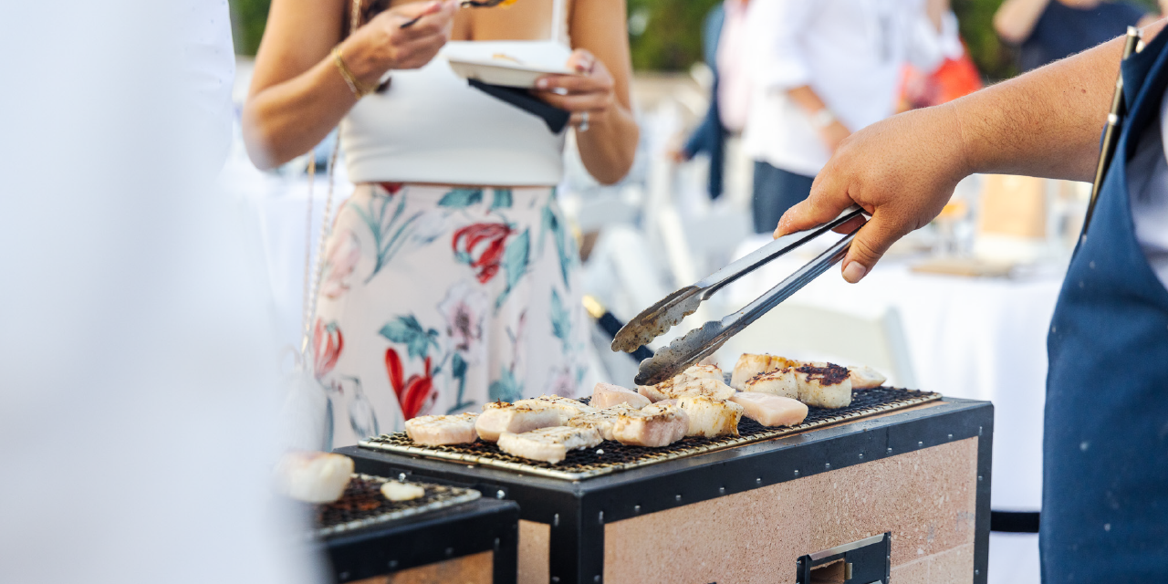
Is it the white paper plate or the charred meat piece located at [547, 443] that's farther from the camera?
white paper plate
How much distance lies between the white paper plate located at [503, 71] and the grill grate located at [641, 453], point to point (meters)?
0.61
For this image, is the camera closer to the spot at pixel [164, 383] or not, when compared with the grill grate located at [641, 453]?
yep
Looking at this photo, what's the depth of the spot at pixel [422, 36] (meters)?
1.66
I want to know how far the metal tongs located at [731, 321] is from the camera. Report lengths in meters.
1.25
Can you measure the spot at pixel [115, 445] to the charred meat piece located at [547, 443] (meters)?
0.43
How much distance separates the camera from the spot at pixel [115, 445] (meters)?
0.83
